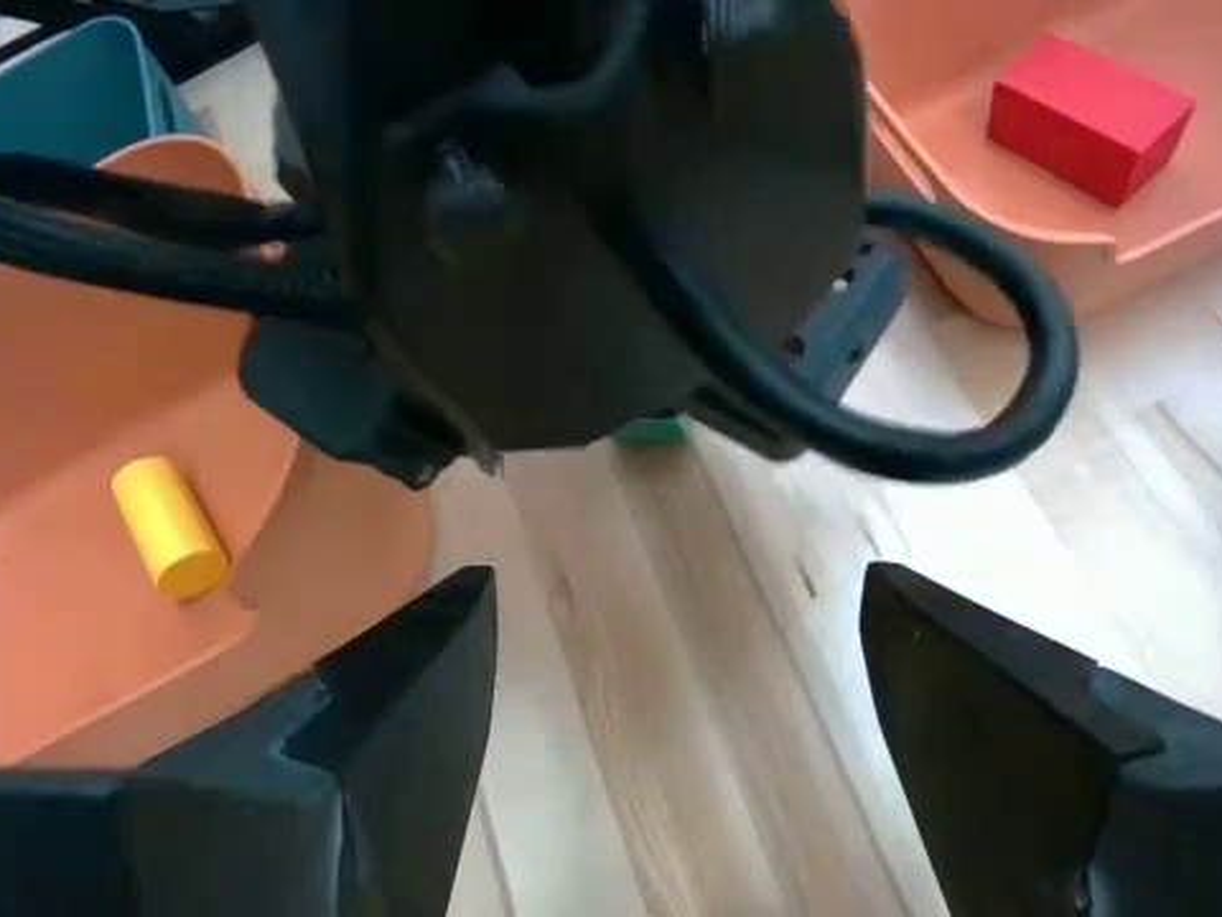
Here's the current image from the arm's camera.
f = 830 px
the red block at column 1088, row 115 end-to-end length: 6.7 centimetres
